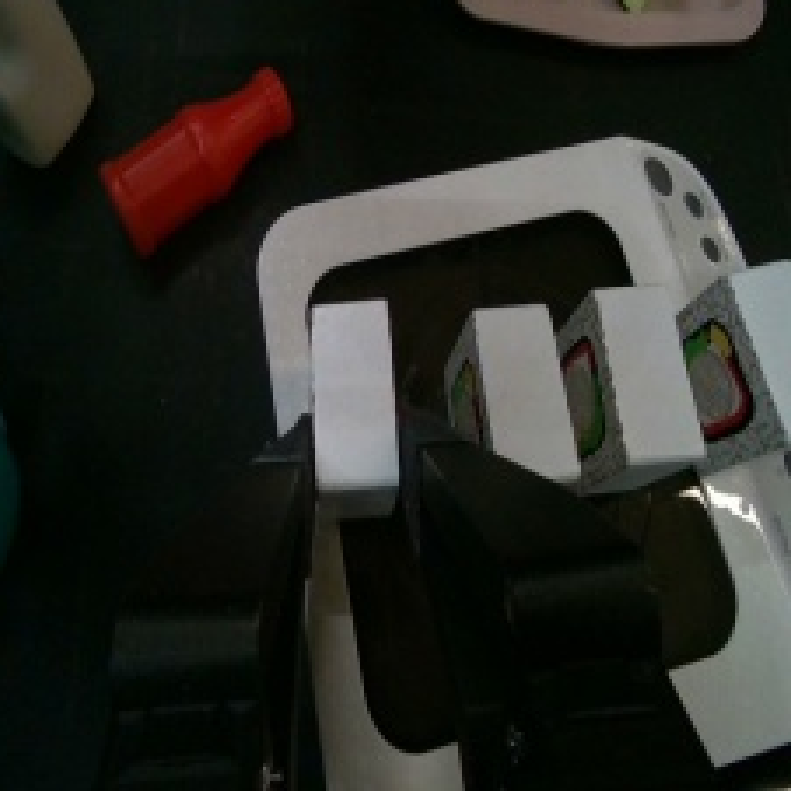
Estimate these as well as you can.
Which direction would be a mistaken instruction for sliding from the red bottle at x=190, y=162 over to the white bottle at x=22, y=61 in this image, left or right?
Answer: right
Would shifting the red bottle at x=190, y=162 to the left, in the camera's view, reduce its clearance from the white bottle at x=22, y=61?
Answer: yes
